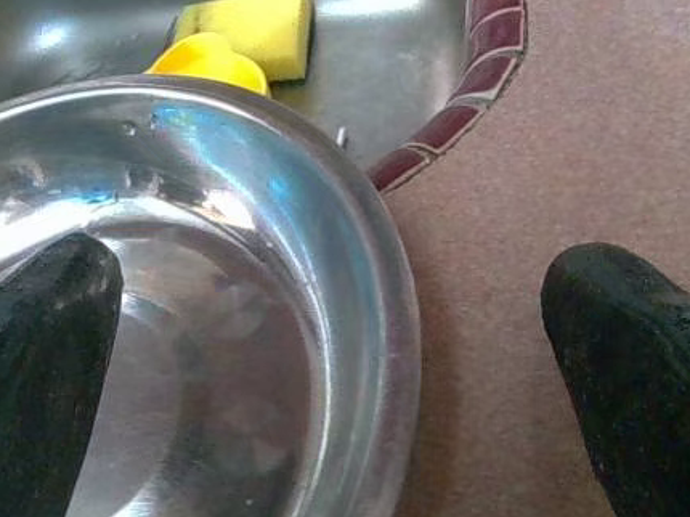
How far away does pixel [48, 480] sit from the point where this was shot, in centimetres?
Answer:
Roughly 7.3 cm.
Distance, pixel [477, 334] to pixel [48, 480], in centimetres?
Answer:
Looks like 8.1 cm.
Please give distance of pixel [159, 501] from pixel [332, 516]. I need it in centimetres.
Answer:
I'd say 5.1 cm.
